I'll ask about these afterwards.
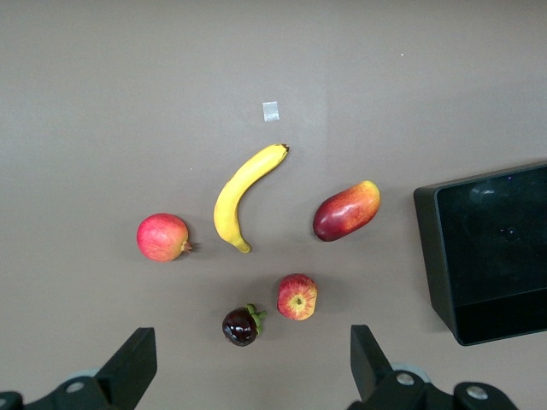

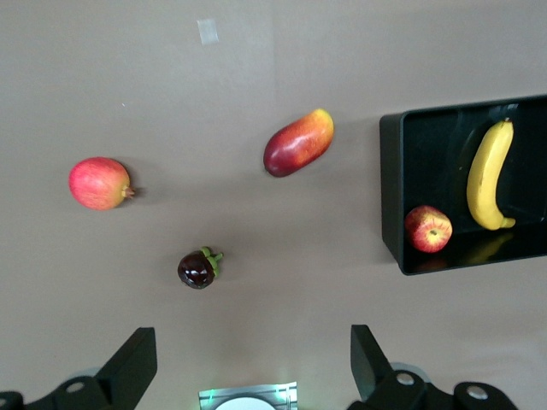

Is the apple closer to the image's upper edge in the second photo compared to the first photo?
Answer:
yes
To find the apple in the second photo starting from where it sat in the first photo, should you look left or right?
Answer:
right
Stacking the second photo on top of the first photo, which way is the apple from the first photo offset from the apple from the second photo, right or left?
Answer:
left
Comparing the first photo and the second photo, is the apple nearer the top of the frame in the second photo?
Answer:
yes
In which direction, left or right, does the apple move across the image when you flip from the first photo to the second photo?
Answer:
right
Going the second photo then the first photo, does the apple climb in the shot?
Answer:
no
